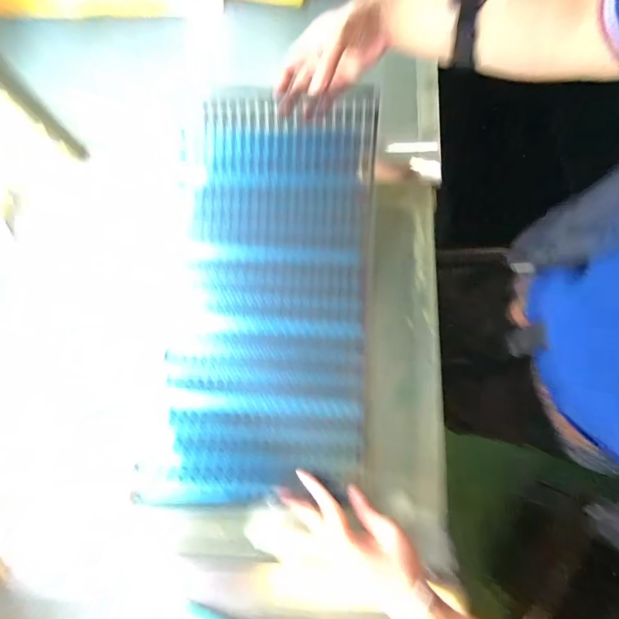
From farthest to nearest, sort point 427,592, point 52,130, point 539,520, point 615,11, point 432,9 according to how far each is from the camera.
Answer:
1. point 539,520
2. point 52,130
3. point 432,9
4. point 427,592
5. point 615,11

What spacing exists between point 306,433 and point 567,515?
116.2 cm

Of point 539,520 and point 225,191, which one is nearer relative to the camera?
point 225,191

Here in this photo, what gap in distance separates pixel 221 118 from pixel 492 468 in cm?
136.2

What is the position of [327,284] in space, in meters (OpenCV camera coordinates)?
(0.023, -0.032, 0.397)

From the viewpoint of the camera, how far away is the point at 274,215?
15.61 inches

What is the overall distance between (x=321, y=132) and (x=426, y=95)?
232 mm

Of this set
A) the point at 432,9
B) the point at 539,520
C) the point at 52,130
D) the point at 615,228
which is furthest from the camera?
the point at 539,520

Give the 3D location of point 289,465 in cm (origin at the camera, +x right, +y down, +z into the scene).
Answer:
(-2.2, 17.5, 34.8)

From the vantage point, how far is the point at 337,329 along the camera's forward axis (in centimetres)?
38.5

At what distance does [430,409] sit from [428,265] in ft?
0.581

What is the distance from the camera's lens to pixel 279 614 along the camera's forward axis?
321 mm

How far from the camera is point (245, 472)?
341 millimetres

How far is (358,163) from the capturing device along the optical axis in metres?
0.396

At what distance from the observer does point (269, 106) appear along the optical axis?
390mm

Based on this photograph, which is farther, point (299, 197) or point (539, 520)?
point (539, 520)

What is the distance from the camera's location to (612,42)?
232 mm

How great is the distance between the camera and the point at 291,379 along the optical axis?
376mm

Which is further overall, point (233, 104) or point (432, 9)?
point (233, 104)

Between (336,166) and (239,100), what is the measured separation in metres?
0.146

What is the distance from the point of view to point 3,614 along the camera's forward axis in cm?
31.9

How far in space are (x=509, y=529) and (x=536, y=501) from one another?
0.453 ft

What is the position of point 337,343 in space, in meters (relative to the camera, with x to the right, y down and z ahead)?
(0.034, 0.042, 0.382)
